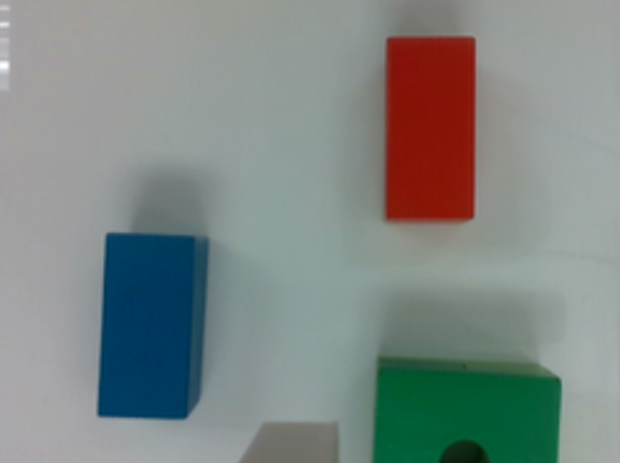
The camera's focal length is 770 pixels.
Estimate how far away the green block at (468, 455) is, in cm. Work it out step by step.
Real size ≈ 5.5 cm
Opposite edges: (375, 452), (555, 459)
Size in the image = √((555 − 375)² + (459 − 452)²) = 180 px
Distance = focal length × real size ÷ size in the image = 770 × 5.5 ÷ 180 = 23.5 cm
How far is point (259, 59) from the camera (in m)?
0.272
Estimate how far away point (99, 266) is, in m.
0.271
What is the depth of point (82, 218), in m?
0.271
